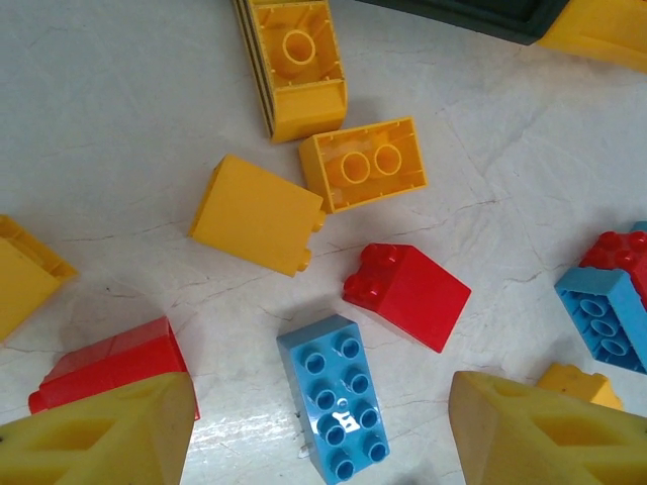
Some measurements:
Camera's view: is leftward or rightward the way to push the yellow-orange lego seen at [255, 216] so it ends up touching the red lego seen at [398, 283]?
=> rightward
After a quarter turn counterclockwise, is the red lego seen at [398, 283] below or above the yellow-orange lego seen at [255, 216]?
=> above
